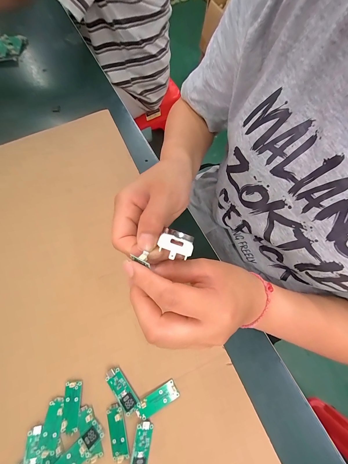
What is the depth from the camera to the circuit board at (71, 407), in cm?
24.2
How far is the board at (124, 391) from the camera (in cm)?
25.0
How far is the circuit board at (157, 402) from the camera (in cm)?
24.8
